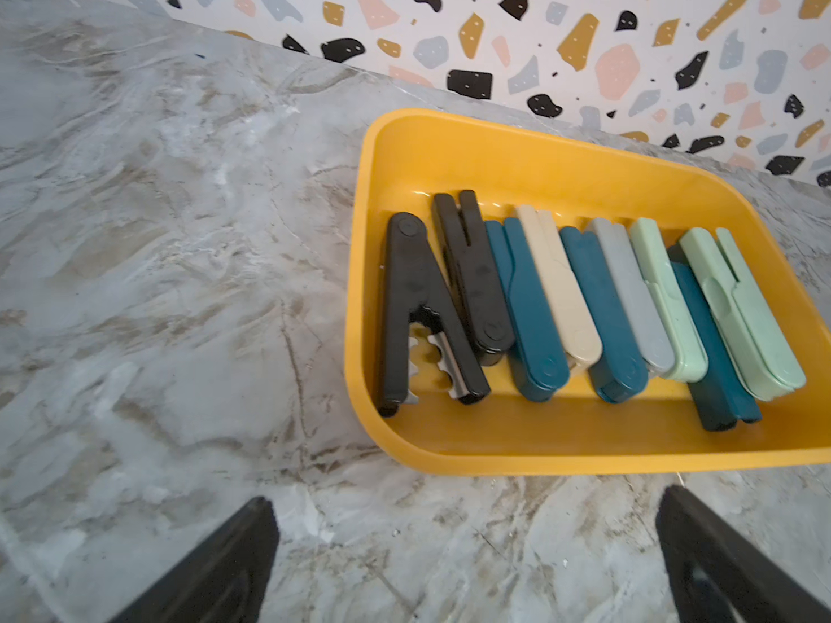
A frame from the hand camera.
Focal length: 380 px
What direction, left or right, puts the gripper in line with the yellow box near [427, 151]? Left.
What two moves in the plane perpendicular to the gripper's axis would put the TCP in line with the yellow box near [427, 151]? Left: 26 mm / up: 50 mm.
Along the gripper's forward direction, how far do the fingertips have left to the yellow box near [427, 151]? ~252 mm.
